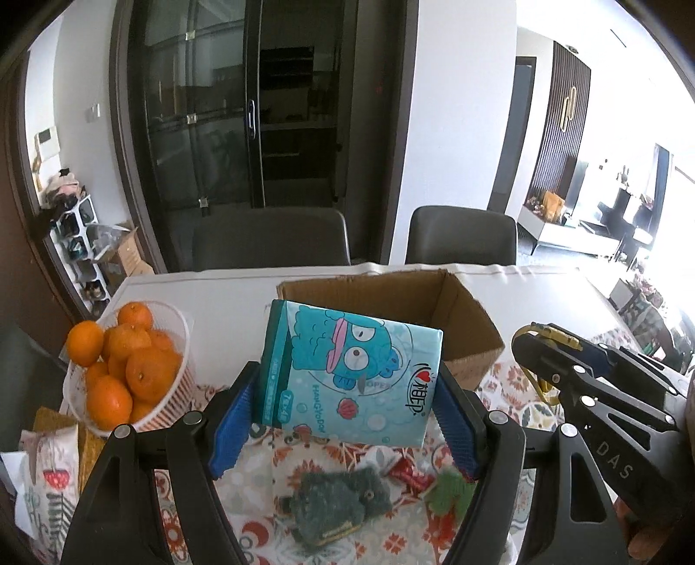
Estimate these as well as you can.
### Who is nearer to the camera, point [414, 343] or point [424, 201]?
point [414, 343]

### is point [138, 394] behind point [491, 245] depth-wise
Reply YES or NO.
NO

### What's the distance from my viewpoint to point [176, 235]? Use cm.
144.6

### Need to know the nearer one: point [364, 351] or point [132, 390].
point [364, 351]

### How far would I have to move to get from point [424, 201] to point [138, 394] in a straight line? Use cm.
149.2

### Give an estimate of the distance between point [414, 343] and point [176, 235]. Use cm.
178.9

